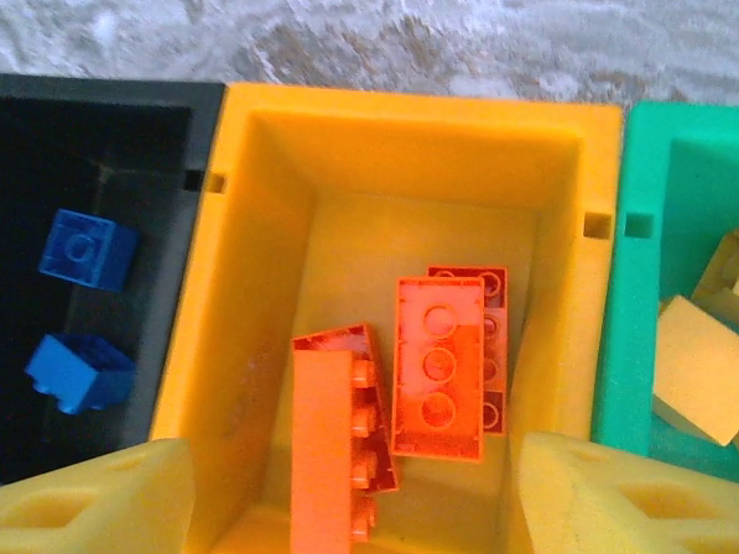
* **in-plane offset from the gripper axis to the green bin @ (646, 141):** 78 mm right, 50 mm up
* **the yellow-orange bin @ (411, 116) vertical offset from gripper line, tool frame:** 54 mm up
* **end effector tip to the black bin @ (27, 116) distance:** 193 mm
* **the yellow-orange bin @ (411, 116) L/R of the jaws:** right
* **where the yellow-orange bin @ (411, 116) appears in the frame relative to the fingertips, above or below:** above
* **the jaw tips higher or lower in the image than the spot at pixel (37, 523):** higher
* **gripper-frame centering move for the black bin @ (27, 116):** 131 mm left, 48 mm up
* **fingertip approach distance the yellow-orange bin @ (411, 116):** 80 mm
